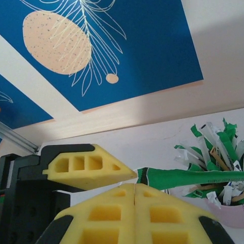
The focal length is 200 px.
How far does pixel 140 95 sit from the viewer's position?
58.9 cm

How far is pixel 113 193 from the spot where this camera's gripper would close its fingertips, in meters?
0.018

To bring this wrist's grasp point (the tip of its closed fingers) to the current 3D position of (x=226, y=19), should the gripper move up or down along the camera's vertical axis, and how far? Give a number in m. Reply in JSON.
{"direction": "up", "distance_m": 0.236}

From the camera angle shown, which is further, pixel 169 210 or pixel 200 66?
pixel 200 66

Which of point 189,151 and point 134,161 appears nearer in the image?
point 189,151

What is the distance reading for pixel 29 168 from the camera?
144 mm

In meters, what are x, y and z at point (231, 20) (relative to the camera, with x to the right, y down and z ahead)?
(0.216, -0.201, 0.379)

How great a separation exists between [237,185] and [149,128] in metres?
0.432

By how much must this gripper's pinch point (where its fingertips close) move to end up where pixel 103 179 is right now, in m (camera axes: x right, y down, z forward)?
(-0.020, 0.010, 0.060)

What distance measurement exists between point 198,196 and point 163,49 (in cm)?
32.7

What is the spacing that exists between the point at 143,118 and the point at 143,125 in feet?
0.098

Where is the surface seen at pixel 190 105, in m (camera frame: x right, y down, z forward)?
(0.206, -0.051, 0.588)

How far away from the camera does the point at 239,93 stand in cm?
52.0

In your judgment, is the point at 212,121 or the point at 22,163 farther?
the point at 212,121

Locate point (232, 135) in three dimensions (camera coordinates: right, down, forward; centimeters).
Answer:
(16.6, 2.0, 29.2)

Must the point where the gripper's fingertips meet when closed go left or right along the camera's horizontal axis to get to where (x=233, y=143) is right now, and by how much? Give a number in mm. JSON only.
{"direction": "right", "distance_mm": 164}

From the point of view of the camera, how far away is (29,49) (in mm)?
520

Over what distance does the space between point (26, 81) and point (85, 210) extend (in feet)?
2.089

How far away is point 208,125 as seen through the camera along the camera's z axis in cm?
32.2

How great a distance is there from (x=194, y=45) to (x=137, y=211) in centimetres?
44.7

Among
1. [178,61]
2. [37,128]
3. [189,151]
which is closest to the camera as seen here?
[189,151]

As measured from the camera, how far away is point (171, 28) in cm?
41.3

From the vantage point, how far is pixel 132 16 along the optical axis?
408 mm

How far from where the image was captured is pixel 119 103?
634 mm

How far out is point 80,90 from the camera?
61.5 cm

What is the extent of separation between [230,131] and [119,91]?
0.360 meters

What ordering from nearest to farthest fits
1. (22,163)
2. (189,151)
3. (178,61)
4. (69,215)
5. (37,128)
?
1. (69,215)
2. (22,163)
3. (189,151)
4. (178,61)
5. (37,128)
